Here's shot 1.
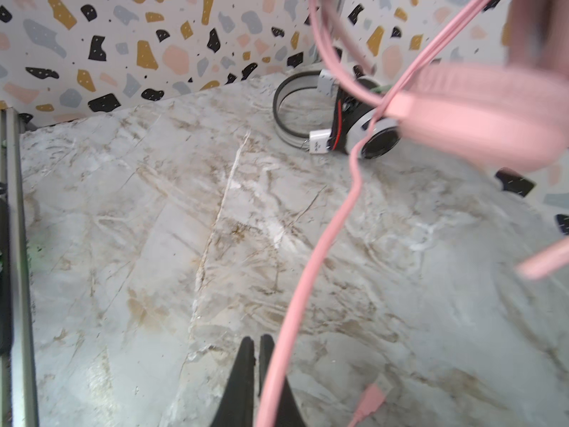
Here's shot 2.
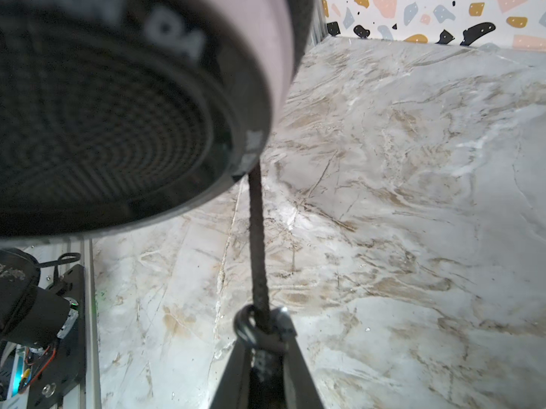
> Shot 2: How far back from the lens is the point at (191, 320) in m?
roughly 0.30 m
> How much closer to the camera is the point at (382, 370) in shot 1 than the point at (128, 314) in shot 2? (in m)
0.07 m
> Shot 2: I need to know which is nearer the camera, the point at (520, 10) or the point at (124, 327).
the point at (124, 327)
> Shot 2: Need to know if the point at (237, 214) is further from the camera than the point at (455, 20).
nope
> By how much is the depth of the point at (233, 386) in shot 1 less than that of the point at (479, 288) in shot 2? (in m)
0.16 m
